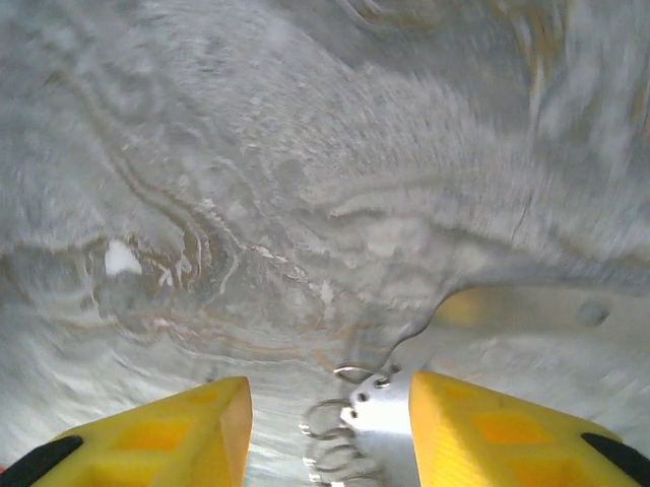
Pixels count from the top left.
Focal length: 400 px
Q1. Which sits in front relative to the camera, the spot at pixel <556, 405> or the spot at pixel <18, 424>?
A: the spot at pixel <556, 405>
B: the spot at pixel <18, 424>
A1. A

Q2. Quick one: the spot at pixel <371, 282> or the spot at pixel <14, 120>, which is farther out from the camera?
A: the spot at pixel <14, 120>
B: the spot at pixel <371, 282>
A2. A

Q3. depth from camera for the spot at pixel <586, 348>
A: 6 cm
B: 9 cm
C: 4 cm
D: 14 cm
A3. D

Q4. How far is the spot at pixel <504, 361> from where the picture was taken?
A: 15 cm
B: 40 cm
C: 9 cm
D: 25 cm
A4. A

